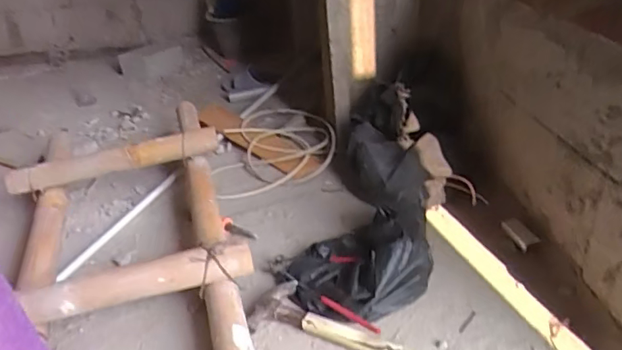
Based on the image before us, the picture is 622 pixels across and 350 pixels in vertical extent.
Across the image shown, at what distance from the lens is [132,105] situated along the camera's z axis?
167.3cm

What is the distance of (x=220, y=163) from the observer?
4.320 ft

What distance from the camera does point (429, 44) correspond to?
1056mm

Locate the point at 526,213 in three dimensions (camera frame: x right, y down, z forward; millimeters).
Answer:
(380, 68, 902)

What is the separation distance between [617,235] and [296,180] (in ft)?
2.188

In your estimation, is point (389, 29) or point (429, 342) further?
point (389, 29)

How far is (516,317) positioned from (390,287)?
19.2cm

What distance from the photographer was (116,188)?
49.54 inches

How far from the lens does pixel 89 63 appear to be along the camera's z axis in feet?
6.918

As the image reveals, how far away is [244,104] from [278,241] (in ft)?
2.123

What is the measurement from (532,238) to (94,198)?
3.231ft

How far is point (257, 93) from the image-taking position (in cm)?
155.6

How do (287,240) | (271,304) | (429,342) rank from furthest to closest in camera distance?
1. (287,240)
2. (271,304)
3. (429,342)

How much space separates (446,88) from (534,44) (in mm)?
233

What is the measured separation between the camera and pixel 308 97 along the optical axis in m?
1.368

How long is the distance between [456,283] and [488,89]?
35.2cm

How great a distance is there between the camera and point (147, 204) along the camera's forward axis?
3.825 ft

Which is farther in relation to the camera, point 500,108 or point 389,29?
point 389,29

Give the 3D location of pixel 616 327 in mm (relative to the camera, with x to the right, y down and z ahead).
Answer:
(421, 210, 701)

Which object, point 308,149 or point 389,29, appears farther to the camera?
point 308,149

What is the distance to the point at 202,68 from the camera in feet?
6.351

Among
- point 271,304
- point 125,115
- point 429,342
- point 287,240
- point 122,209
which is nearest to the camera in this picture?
point 429,342

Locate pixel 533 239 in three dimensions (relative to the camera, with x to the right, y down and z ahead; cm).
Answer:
(37.1, 10.8, 85.1)
